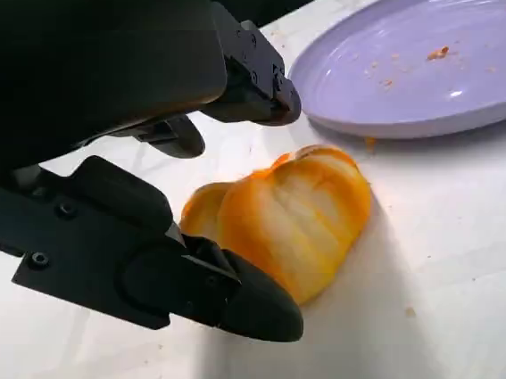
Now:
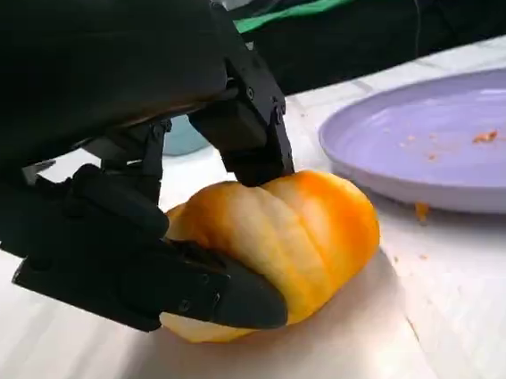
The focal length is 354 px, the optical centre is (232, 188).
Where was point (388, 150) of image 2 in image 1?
[352, 82]
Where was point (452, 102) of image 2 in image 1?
[413, 16]
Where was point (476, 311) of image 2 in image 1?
[404, 223]
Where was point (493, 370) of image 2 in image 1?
[406, 265]
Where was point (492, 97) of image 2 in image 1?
[450, 3]
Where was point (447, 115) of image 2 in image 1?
[407, 32]
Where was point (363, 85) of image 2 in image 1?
out of view
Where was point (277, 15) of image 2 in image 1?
out of view
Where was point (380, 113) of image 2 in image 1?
[345, 42]
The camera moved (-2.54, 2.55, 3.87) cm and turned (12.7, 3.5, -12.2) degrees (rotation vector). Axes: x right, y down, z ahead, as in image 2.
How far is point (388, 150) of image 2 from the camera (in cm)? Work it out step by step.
In image 1: (352, 82)
Lens distortion: small
With the camera's turn undone = (352, 82) rotated by (-12.7, -3.5, 12.2) degrees = (335, 188)
Parallax in x = 335 - 388 = -53 px
Pixels from centre = 335 - 232 = 103 px
Depth = (focal length · move right - pixels from centre · move ahead) / parallax = (354 · (-2.54) - 103 · 3.87) / (-53) = (-899.16 - 398.61) / (-53) = -1297.77 / (-53) = 24.5 cm
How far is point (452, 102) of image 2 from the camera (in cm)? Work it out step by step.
In image 1: (413, 16)
Lens distortion: small
With the camera's turn undone = (413, 16) rotated by (-12.7, -3.5, 12.2) degrees = (397, 143)
Parallax in x = 397 - 452 = -55 px
Pixels from centre = 397 - 232 = 165 px
Depth = (focal length · move right - pixels from centre · move ahead) / parallax = (354 · (-2.54) - 165 · 3.87) / (-55) = (-899.16 - 638.55) / (-55) = -1537.71 / (-55) = 28.0 cm
